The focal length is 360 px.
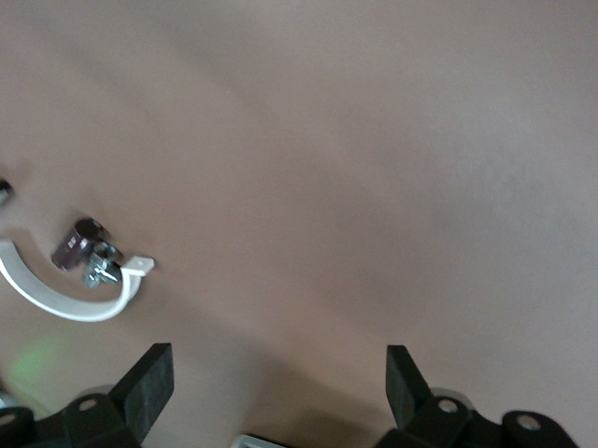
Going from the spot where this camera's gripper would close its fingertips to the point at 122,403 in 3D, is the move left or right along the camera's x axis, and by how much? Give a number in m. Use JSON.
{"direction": "left", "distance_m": 0.046}

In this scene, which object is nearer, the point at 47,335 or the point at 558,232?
the point at 558,232

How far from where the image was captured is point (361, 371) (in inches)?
17.95

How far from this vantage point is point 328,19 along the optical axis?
27.0 centimetres

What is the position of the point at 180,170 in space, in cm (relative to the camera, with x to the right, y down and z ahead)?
(-11.5, -5.5, 34.4)

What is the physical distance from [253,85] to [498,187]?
0.756 feet

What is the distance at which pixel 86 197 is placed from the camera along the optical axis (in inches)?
14.58

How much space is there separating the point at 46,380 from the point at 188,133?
1.545 ft

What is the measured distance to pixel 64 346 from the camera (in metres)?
0.494

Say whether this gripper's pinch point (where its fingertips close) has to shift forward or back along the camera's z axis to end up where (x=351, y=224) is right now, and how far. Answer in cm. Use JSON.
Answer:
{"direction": "forward", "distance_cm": 18.9}

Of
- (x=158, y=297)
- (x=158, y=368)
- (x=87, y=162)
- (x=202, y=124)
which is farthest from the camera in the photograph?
(x=158, y=297)

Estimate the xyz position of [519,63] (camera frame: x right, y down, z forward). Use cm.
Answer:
(16.4, -12.5, 27.0)

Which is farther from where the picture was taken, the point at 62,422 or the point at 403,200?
the point at 403,200

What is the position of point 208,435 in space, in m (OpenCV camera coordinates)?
(-0.147, 0.328, 0.567)

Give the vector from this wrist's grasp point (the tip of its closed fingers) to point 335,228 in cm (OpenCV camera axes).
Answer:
(4.4, -6.2, 19.3)

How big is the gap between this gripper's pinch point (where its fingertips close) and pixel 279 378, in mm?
345

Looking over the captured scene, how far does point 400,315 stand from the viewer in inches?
15.87

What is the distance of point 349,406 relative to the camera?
495 mm

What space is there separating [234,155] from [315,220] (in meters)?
0.099

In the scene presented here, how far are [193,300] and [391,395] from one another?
328mm

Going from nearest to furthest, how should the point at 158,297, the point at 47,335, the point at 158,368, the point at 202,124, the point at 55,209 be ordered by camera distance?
the point at 158,368 → the point at 202,124 → the point at 55,209 → the point at 158,297 → the point at 47,335

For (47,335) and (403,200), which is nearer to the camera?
(403,200)

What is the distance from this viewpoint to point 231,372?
48.5cm

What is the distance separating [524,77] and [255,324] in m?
0.360

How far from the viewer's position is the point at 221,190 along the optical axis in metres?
0.350

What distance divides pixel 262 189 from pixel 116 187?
0.149 metres

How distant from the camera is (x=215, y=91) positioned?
0.304 m
